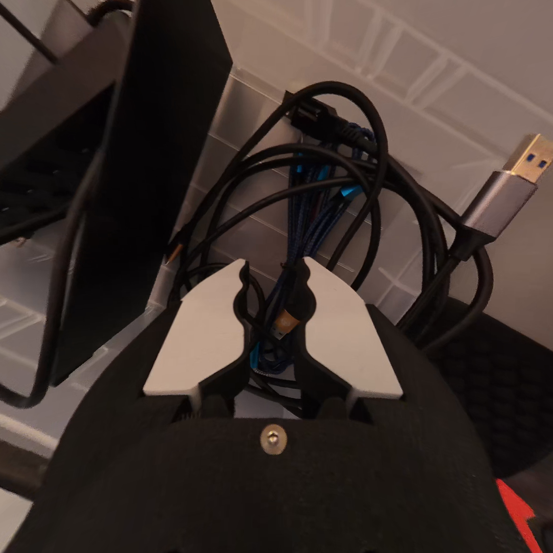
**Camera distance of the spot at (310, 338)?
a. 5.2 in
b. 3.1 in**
b. 3.1 in

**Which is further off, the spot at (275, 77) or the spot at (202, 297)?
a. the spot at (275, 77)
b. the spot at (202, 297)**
a. the spot at (275, 77)

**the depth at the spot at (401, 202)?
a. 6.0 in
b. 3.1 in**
a. 6.0 in

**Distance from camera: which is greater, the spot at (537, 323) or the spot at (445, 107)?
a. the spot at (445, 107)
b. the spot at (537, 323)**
b. the spot at (537, 323)

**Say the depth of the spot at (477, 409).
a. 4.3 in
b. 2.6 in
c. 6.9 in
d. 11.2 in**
c. 6.9 in

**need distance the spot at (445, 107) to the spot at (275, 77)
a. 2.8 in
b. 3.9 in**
b. 3.9 in

